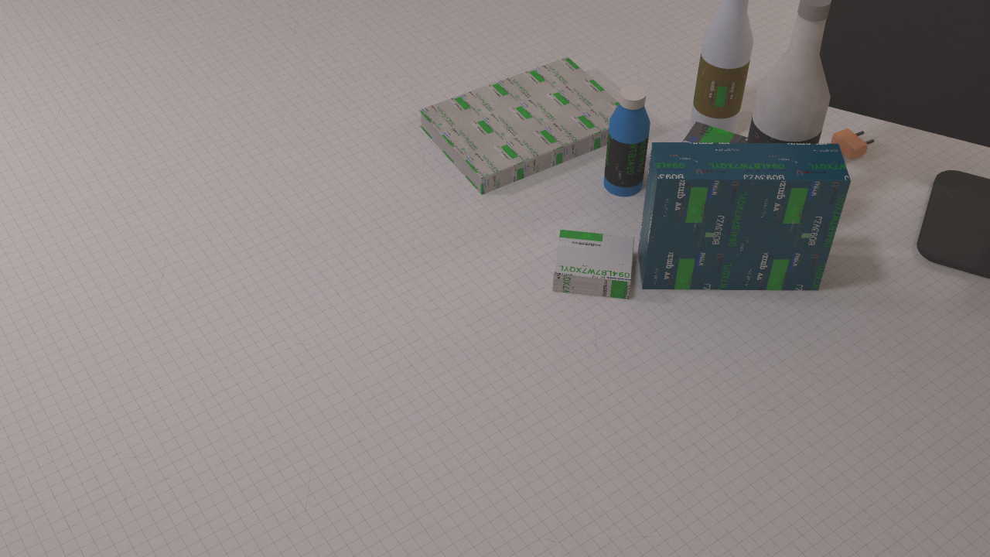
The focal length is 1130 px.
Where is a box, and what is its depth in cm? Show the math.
Position in the image: (593, 264)
Edge pixels: (556, 260), (631, 268)
Size in the image = √((631 − 556)² + (268 − 260)²) = 75 px
Physical size ≈ 8.3 cm
Depth = focal length × physical size / size in the image = 1130 × 8.3 / 75 = 125.1 cm
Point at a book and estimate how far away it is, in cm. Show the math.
Position in the image: (521, 124)
Edge pixels: (445, 154), (609, 95)
Size in the image = √((609 − 445)² + (154 − 95)²) = 174 px
Physical size ≈ 23.3 cm
Depth = focal length × physical size / size in the image = 1130 × 23.3 / 174 = 151.3 cm
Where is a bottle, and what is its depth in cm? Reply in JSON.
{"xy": [627, 143], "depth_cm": 131.2}
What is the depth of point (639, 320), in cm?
122.9
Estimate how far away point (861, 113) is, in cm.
129.5
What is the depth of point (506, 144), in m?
1.40
